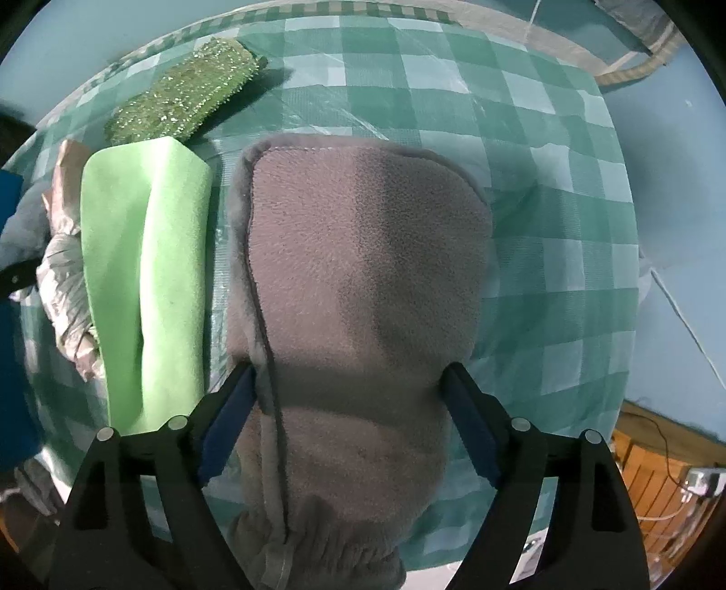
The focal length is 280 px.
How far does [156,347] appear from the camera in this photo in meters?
0.105

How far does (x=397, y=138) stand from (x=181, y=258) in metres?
0.116

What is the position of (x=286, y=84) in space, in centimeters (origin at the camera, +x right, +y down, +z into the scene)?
(-3.5, -11.4, 11.8)

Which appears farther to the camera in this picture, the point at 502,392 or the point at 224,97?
the point at 502,392

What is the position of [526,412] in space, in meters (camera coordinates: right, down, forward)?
(0.099, 0.068, 0.126)

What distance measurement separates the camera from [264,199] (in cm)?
10.8

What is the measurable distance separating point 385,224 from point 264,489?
0.434ft

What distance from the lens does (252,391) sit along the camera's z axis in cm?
10.1

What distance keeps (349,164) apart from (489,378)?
12.0 centimetres

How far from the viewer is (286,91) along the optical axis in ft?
0.388

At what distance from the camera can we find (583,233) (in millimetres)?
123

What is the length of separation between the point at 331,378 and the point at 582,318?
0.148 metres

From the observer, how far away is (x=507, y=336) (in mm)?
124

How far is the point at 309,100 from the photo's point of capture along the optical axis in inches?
4.68

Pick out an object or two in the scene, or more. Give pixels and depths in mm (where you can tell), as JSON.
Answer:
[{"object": "silvery crumpled bag", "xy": [68, 282]}, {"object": "grey fleece mitt", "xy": [359, 282], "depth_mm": 105}, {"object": "folded light-green cloth", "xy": [145, 282], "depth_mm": 101}]

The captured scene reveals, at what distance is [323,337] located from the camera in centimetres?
10.6
